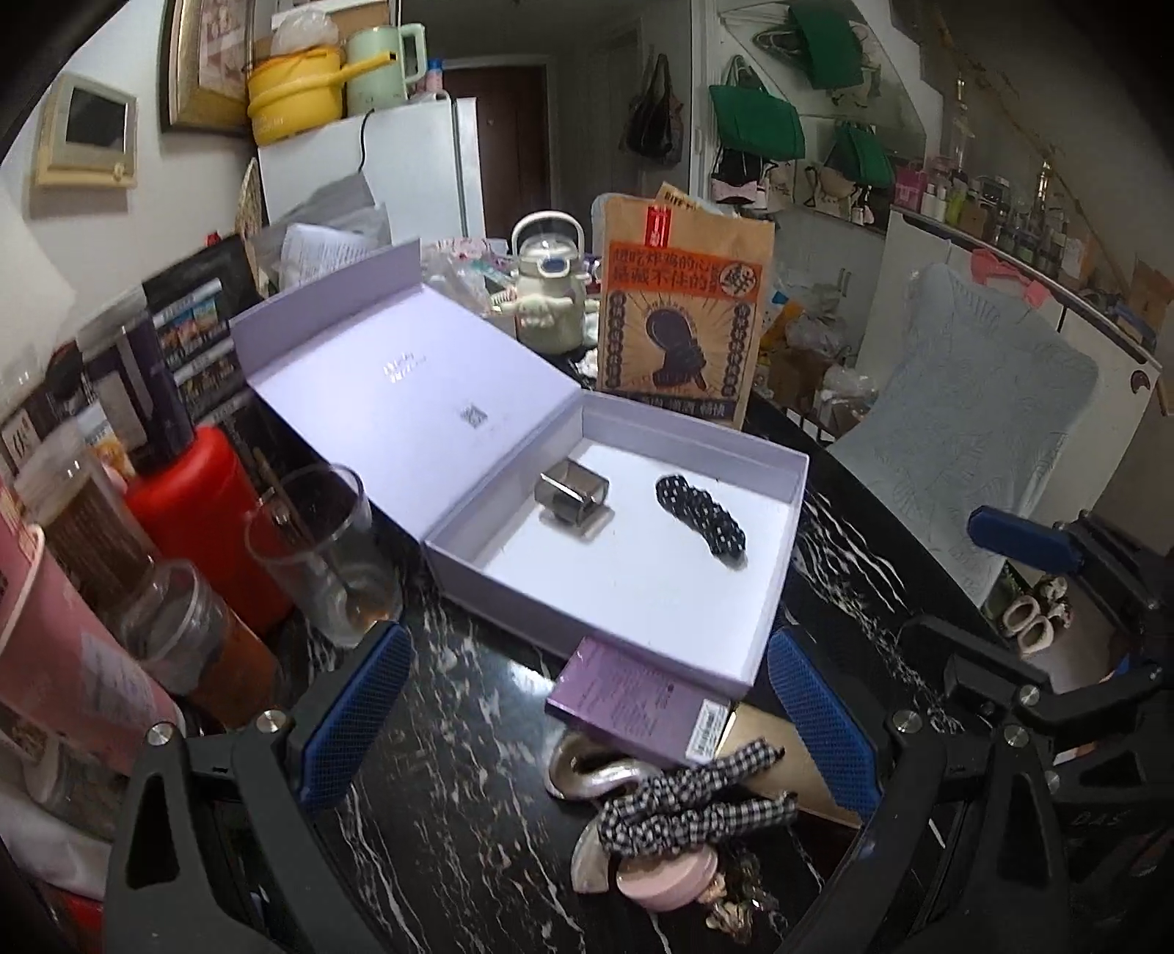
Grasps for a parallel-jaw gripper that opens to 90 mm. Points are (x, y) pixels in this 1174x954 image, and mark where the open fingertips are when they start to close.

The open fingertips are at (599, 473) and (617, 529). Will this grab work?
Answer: No

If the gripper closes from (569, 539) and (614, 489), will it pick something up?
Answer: Yes

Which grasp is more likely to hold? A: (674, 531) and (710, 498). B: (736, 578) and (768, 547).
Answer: A

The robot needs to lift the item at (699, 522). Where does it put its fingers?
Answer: [[685, 555], [738, 514]]

